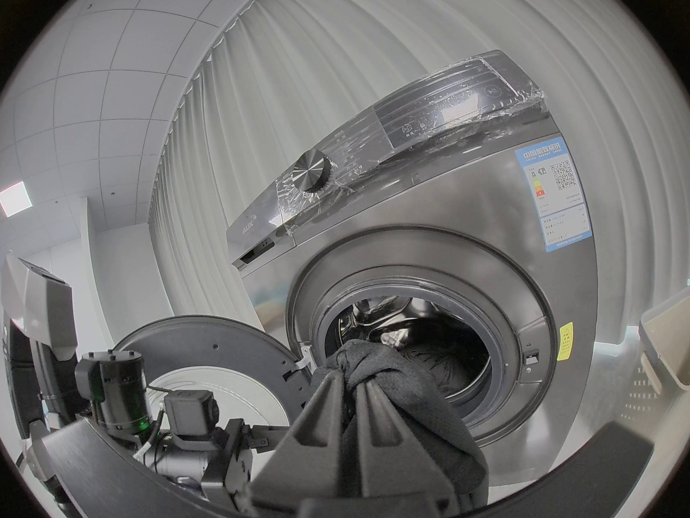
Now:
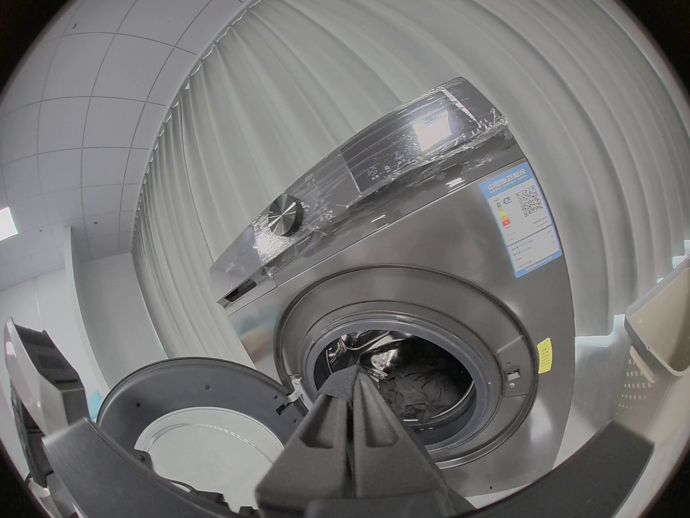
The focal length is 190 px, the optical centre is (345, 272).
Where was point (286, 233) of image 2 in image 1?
[311, 189]
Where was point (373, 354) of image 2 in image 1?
[383, 332]
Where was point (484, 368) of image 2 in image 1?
[503, 347]
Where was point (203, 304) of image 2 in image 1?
[217, 274]
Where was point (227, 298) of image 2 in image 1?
[242, 259]
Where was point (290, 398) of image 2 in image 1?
[298, 365]
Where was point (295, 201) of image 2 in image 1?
[323, 157]
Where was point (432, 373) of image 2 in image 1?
[442, 356]
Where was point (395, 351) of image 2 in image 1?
[406, 330]
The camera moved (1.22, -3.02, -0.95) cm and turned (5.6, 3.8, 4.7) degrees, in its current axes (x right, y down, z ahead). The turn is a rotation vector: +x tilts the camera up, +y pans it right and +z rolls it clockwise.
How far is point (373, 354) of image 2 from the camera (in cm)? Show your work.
Same point in image 1: (383, 332)
Lens distortion: small
With the camera's turn undone = (383, 332) rotated by (-5.6, -3.8, -4.7) degrees = (377, 349)
Shift in y = 349 - 354 = -5 px, too small to triangulate
Estimated depth ≈ 63.4 cm
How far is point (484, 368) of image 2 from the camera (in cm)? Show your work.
Same point in image 1: (503, 347)
Lens distortion: too large to triangulate
Estimated depth ≈ 20.6 cm
